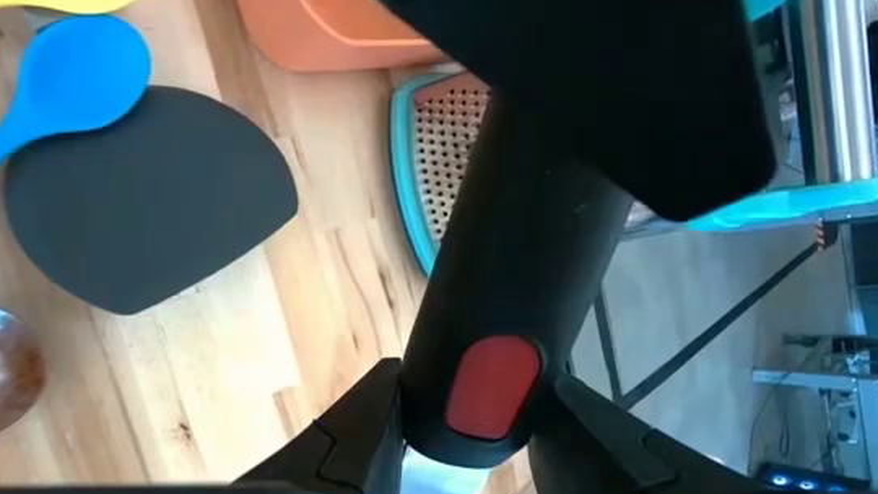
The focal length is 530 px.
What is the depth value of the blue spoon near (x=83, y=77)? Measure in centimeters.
roughly 24.3 centimeters

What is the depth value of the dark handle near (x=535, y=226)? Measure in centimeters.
roughly 7.5 centimeters

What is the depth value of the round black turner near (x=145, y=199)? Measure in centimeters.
roughly 25.4 centimeters

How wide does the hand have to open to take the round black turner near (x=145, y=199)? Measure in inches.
roughly 3.5 inches

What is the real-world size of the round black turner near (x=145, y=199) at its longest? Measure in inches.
roughly 5.0 inches

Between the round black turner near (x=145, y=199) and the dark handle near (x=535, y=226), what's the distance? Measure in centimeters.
roughly 23.4 centimeters

